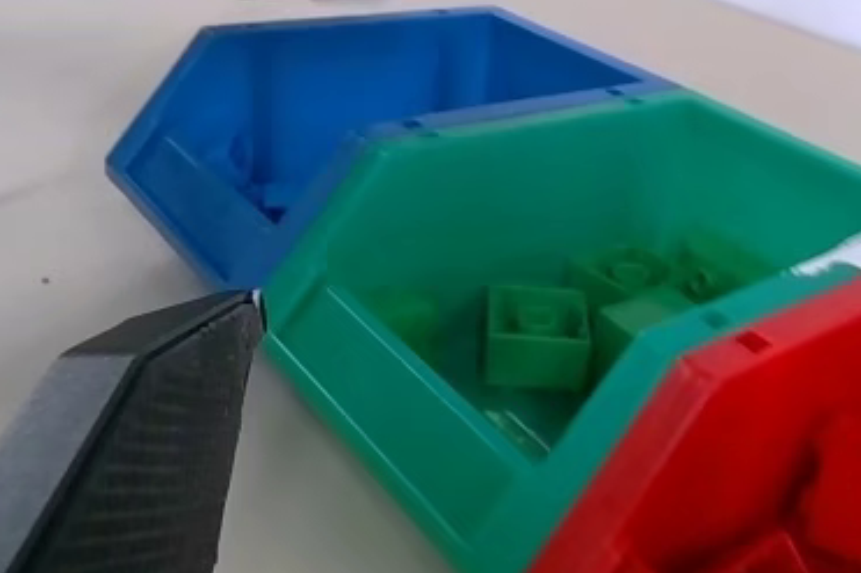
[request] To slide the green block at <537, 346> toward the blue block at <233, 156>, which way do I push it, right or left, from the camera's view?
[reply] Left
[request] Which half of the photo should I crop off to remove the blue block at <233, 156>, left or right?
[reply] Left
